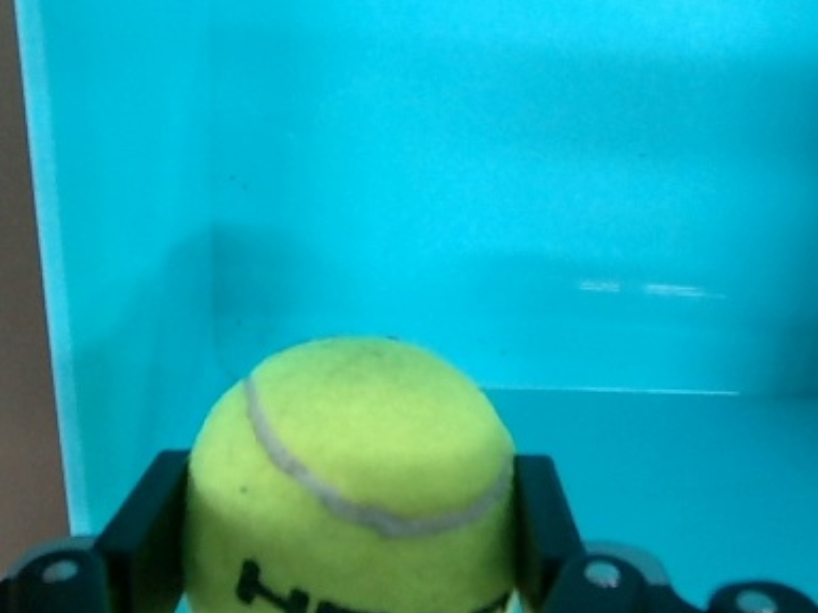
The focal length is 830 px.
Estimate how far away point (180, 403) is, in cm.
24.0
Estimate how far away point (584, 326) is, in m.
0.281
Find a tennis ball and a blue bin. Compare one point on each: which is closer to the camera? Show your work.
Tennis ball: at (350, 488), depth ≈ 12.6 cm
Blue bin: at (601, 41), depth ≈ 24.8 cm
Depths: 12.6 < 24.8
Answer: tennis ball
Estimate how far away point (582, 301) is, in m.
0.278
